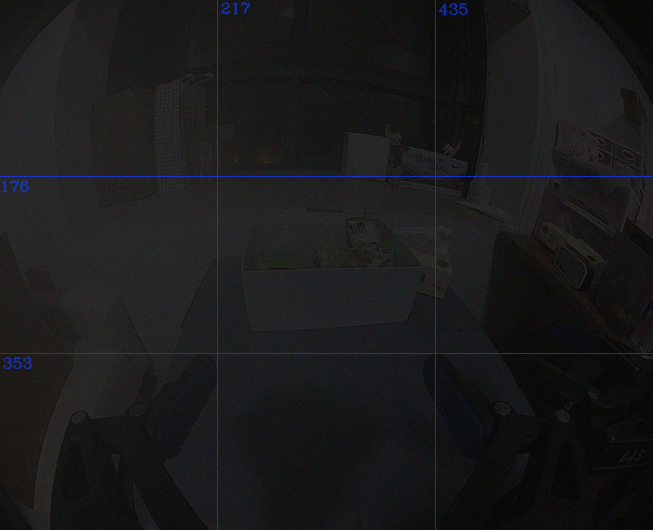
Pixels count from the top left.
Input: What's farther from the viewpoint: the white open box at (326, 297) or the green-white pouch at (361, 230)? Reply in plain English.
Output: The green-white pouch is further away.
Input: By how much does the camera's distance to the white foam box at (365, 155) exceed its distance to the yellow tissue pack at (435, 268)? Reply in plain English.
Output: 35.8 centimetres farther.
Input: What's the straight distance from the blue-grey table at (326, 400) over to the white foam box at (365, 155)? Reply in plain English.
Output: Close to 83.9 centimetres.
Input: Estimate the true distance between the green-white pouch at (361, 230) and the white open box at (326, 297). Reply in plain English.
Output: They're about 19.9 centimetres apart.
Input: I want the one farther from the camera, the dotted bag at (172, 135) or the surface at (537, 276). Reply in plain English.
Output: The farther one is the surface at (537, 276).
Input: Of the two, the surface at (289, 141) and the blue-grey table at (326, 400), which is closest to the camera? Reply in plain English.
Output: The blue-grey table at (326, 400), I think.
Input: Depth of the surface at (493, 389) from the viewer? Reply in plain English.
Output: Roughly 31.7 centimetres from the viewpoint.
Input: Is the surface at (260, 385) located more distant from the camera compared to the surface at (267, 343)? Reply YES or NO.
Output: NO
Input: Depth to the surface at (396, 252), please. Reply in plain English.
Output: Maybe 48.8 centimetres.
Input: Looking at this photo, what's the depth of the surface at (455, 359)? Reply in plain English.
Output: About 37.6 centimetres.
